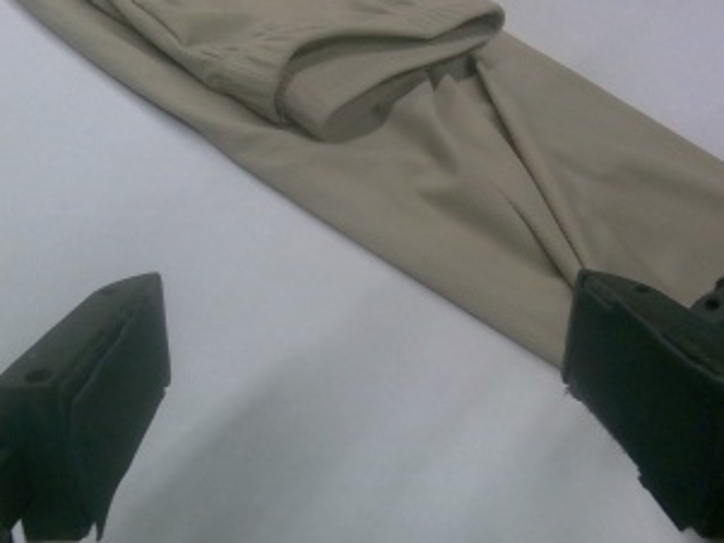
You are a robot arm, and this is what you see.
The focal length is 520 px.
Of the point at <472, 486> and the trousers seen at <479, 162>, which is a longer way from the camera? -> trousers seen at <479, 162>
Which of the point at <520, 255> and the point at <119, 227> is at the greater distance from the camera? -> point at <520, 255>
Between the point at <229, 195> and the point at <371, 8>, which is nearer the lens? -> point at <229, 195>
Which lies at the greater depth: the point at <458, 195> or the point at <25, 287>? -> point at <458, 195>
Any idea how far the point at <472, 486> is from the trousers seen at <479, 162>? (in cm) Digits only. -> 12.4
